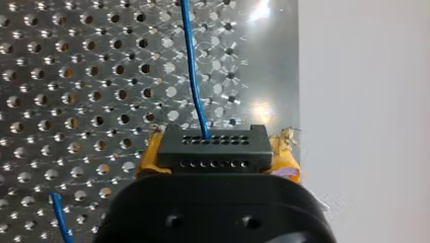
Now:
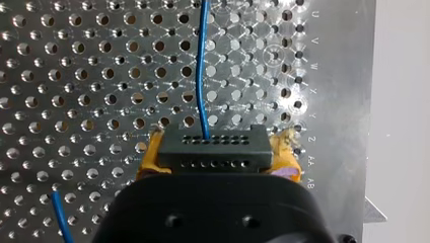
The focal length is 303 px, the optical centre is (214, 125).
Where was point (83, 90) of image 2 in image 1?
[12, 92]
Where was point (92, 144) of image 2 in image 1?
[24, 146]
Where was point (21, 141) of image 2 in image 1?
out of view
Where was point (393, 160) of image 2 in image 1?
[327, 149]
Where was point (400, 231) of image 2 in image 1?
[340, 219]
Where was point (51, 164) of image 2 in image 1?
out of view
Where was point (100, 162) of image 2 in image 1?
[33, 165]
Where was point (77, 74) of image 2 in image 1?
[6, 76]
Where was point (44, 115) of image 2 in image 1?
out of view
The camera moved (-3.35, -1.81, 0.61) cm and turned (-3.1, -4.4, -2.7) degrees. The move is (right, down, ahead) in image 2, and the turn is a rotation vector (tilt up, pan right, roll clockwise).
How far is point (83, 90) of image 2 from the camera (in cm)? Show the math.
Same point in image 1: (12, 92)
Lens distortion: small
Without the rotation = (12, 92) rotated by (3.1, 4.4, 2.7) degrees = (45, 69)
Parallax in x = 45 - 83 = -38 px
Pixels from centre = 45 - 214 = -169 px
Depth = (focal length · move right - pixels from centre · move ahead) / parallax = (303 · (-3.35) - (-169) · 0.61) / (-38) = (-1015.05 - (-103.09)) / (-38) = -911.96 / (-38) = 24.0 cm
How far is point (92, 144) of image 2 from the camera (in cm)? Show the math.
Same point in image 1: (24, 146)
Lens distortion: small
Without the rotation = (24, 146) rotated by (3.1, 4.4, 2.7) degrees = (55, 121)
Parallax in x = 55 - 92 = -37 px
Pixels from centre = 55 - 214 = -159 px
Depth = (focal length · move right - pixels from centre · move ahead) / parallax = (303 · (-3.35) - (-159) · 0.61) / (-37) = (-1015.05 - (-96.99)) / (-37) = -918.06 / (-37) = 24.8 cm
